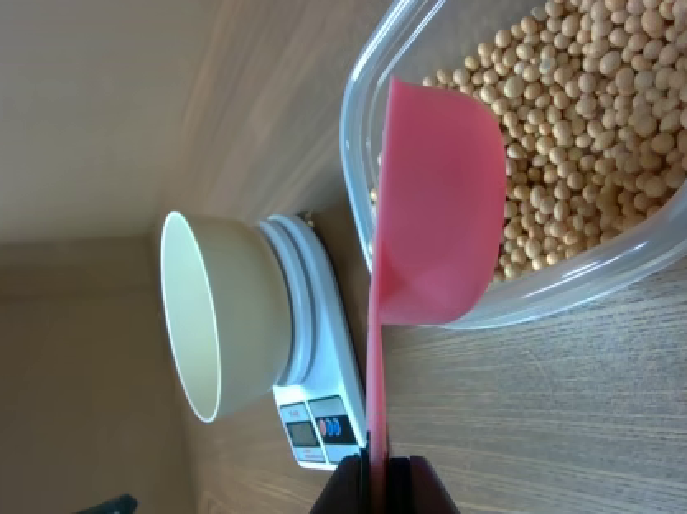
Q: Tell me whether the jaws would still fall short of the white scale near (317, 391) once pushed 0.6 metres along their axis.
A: No
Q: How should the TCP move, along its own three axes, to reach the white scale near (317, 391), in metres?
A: 0.057 metres left, 0.183 metres down, 0.281 metres forward
